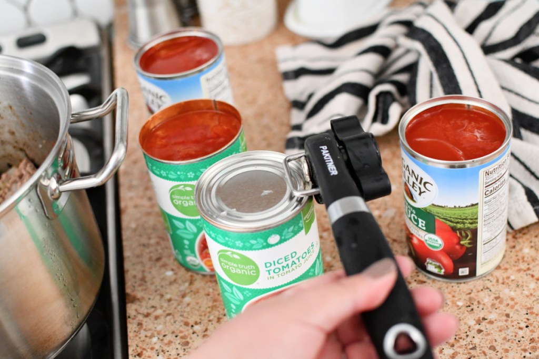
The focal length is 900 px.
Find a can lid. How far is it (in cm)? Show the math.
Position in the image: (248, 192)
Edge pixels: (196, 197), (307, 185)
Apparent size = sqrt((307 - 196)**2 + (197 - 185)**2) = 112 px
Real size ~ 7.3 cm
Depth = focal length * real size / apparent size = 900 * 7.3 / 112 = 58.7 cm
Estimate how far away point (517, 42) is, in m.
0.793
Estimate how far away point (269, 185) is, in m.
0.594
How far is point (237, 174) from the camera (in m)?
0.609
